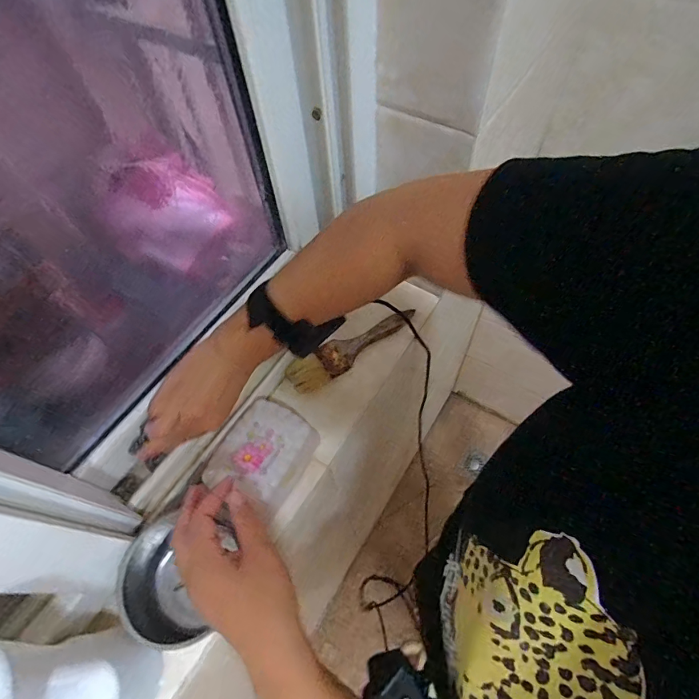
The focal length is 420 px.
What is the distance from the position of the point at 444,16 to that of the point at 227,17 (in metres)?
0.161

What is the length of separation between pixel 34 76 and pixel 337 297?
341 millimetres

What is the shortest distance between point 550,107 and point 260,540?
26.93 inches

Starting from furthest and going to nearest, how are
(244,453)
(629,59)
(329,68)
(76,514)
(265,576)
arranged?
(629,59), (244,453), (329,68), (76,514), (265,576)

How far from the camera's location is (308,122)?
415mm

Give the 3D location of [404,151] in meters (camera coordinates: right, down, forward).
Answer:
(0.055, -0.200, 0.419)

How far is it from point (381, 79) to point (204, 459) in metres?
0.407

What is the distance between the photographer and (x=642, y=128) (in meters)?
0.584

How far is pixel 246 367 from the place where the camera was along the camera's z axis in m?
0.403

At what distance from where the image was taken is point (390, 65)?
36.3cm

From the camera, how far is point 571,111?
0.608 m

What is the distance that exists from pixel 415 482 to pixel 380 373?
0.852 m

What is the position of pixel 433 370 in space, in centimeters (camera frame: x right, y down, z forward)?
(26.3, 6.7, 130.0)

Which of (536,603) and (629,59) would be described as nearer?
(536,603)

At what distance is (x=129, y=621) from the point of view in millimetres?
336

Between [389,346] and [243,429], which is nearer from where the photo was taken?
[243,429]

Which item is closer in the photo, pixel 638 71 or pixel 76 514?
pixel 76 514

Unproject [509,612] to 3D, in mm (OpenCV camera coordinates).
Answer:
(91, 151, 239)

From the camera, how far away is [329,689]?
0.883 ft

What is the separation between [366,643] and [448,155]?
46.53 inches

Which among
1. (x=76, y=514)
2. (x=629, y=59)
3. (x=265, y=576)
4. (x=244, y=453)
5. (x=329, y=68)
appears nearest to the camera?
(x=265, y=576)

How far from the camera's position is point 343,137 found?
41.6 centimetres

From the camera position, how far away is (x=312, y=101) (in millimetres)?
397
